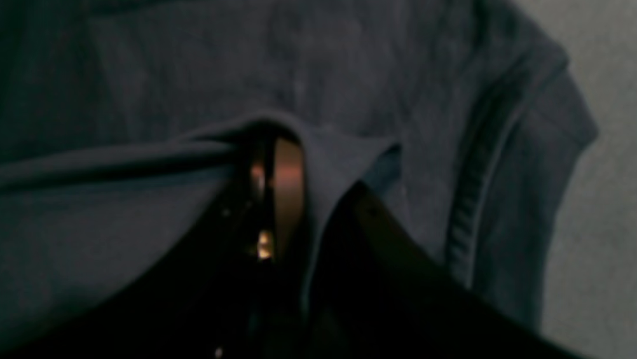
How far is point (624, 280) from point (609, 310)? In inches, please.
0.4 in
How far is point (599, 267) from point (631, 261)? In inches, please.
0.4 in
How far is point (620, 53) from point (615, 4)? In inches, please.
0.7 in
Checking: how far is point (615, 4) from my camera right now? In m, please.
0.124 m
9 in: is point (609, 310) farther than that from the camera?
no
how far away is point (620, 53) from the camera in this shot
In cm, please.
12.0 cm
